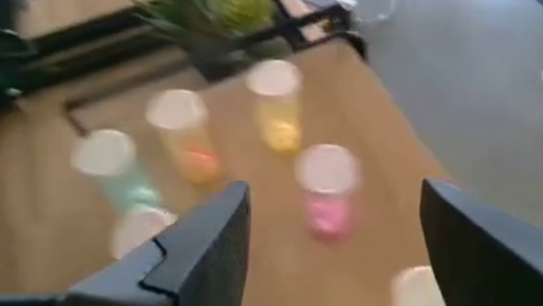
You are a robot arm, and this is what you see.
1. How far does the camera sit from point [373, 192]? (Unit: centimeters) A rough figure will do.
27 cm
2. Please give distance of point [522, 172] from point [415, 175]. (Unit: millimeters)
1255 mm
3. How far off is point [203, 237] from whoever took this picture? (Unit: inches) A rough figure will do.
3 in
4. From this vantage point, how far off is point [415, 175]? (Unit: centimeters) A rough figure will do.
28 cm
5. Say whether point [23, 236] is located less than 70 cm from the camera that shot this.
yes
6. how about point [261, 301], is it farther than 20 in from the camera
no
